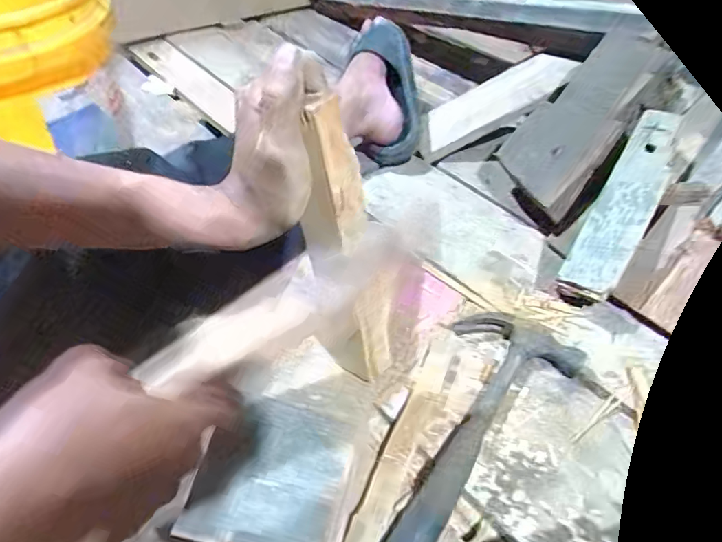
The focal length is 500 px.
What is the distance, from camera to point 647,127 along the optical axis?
0.547 m

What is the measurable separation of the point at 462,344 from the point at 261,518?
0.275 metres

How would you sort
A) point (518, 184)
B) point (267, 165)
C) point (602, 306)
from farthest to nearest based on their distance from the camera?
1. point (518, 184)
2. point (602, 306)
3. point (267, 165)

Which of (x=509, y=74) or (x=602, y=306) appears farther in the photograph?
(x=509, y=74)

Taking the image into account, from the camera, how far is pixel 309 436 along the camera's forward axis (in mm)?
385

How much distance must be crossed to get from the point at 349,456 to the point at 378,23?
0.627 metres

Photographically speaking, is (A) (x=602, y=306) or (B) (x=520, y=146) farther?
(B) (x=520, y=146)

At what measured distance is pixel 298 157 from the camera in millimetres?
275

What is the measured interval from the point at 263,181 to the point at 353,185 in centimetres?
5.5

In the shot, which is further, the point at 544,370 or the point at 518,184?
the point at 518,184

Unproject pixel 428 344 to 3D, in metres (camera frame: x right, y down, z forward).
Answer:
(0.072, 0.079, 0.534)

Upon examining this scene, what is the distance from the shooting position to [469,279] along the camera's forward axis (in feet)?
1.910

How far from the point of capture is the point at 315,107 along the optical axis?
10.75 inches

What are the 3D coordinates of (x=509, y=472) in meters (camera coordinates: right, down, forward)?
(0.132, 0.179, 0.445)

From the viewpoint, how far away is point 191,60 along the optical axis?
3.004 feet

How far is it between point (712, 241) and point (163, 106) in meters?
0.800

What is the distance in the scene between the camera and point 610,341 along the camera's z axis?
0.538m

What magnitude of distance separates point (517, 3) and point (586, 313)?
489mm

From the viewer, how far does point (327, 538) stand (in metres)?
0.330

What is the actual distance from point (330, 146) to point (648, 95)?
485 millimetres

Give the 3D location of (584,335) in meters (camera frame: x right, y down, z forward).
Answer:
(0.242, 0.070, 0.542)

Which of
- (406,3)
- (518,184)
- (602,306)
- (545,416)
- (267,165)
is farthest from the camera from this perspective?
(406,3)

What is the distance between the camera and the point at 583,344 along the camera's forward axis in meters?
0.532
